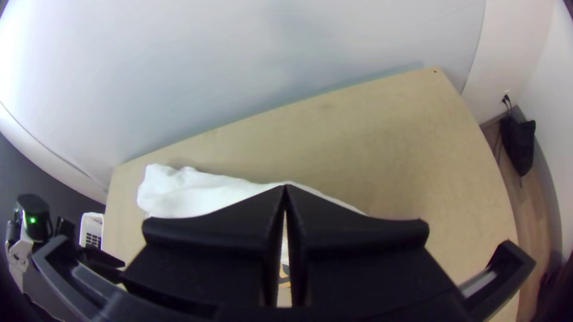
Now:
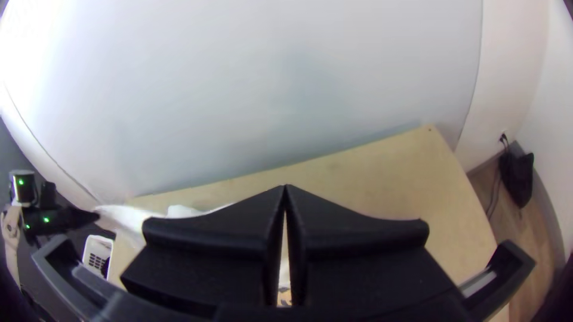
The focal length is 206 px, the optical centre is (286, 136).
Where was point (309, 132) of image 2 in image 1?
[298, 70]
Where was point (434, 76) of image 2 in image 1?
[438, 15]
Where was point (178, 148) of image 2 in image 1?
[156, 101]
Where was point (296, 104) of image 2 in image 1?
[282, 37]
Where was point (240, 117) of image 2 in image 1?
[218, 56]
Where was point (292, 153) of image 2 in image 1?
[281, 96]
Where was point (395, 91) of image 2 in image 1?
[395, 27]
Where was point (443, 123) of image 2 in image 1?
[447, 71]
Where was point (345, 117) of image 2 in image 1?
[339, 53]
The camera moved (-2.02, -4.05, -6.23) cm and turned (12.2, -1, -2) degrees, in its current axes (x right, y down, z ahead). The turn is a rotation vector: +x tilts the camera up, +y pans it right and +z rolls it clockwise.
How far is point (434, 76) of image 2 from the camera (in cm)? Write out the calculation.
Match in image 1: (438, 15)
Lens distortion: too large to triangulate
Estimated depth ≈ 44.7 cm
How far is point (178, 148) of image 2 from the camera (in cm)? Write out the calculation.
Match in image 1: (156, 101)
Lens distortion: too large to triangulate
Estimated depth ≈ 54.4 cm
